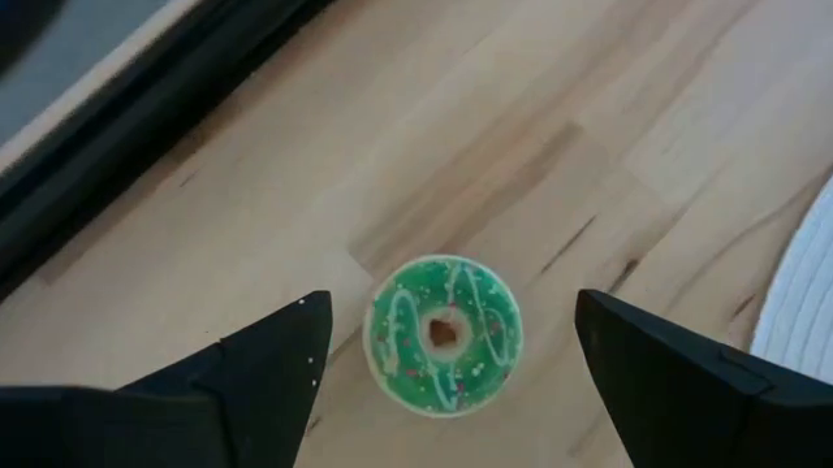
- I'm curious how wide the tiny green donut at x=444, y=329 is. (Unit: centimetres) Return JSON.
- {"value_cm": 4.6}
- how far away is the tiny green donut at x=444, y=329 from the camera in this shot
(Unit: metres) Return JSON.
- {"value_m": 0.128}
